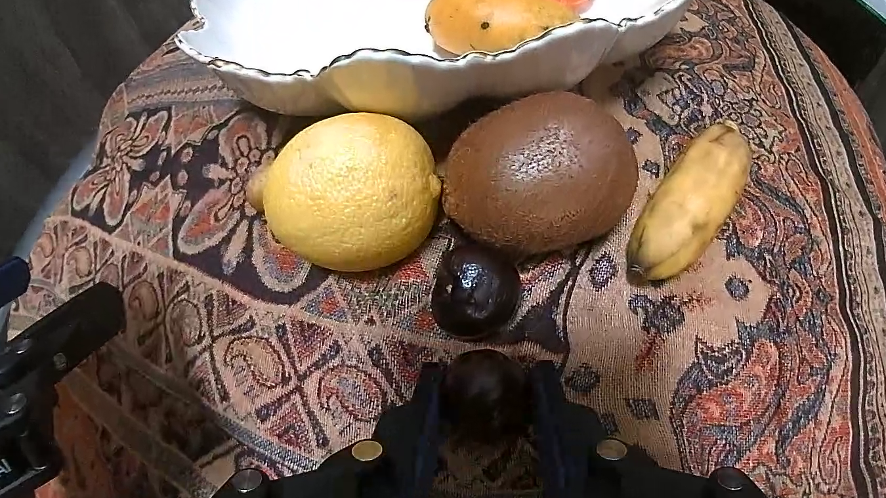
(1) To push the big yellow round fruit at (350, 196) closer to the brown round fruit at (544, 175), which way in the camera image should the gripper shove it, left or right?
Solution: right
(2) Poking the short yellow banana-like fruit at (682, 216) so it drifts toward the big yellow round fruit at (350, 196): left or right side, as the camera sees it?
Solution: right
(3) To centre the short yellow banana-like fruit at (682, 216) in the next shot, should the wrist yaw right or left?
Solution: right
